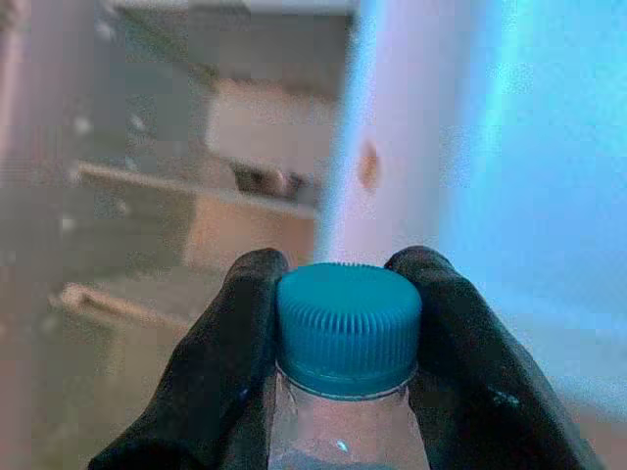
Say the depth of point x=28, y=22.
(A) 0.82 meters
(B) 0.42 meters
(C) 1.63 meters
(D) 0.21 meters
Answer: B
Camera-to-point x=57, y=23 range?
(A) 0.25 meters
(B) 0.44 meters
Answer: B
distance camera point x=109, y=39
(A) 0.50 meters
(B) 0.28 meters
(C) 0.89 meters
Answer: A
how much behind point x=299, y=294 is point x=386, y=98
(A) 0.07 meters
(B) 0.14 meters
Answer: A
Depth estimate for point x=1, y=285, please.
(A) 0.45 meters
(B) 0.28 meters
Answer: A
